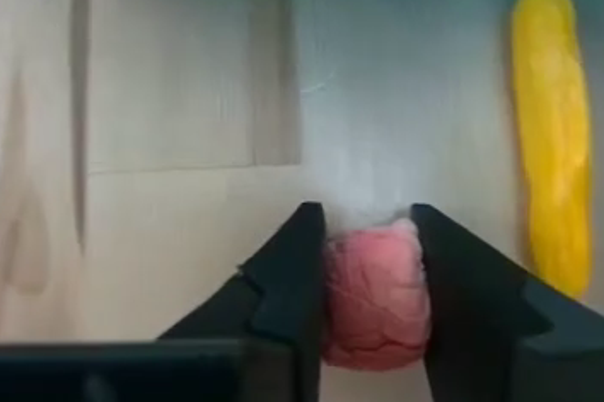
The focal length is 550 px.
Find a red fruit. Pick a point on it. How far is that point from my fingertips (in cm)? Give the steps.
Where the fingertips would meet: pixel (364, 230), depth ≈ 11.0 cm
Red fruit: pixel (372, 307), depth ≈ 8.6 cm
Forward = object depth - fingertip depth = 8.6 - 11.0 = -2.4 cm
Right of the fingertips ≈ -0.1 cm
Down from the fingertips ≈ 0.8 cm
Distance = √(forward² + right² + down²) = √((-2.4)² + (-0.1)² + 0.8²) = 2.5 cm
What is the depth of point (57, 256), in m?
0.113
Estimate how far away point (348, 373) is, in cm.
11.0
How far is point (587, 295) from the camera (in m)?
0.117
